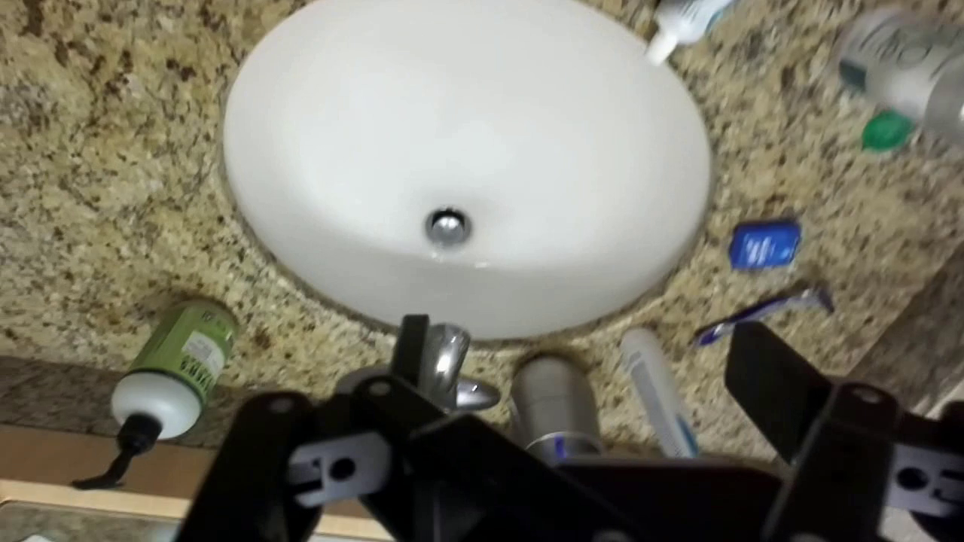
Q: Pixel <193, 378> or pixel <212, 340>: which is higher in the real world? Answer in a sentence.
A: It's pixel <193, 378>.
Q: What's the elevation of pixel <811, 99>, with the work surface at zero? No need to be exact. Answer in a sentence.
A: Its height is 0.00 meters.
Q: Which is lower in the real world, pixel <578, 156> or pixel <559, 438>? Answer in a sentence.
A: Pixel <578, 156> is lower.
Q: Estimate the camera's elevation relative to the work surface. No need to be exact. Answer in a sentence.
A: The camera is at 0.42 meters.
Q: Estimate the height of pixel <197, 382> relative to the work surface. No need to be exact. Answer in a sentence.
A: It's 0.09 meters up.
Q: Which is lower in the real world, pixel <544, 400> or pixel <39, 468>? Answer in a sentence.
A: Pixel <544, 400> is lower.
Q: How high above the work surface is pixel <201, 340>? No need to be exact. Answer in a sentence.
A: Its height is 0.06 meters.
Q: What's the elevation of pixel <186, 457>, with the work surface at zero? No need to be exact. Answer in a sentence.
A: Its height is 0.10 meters.
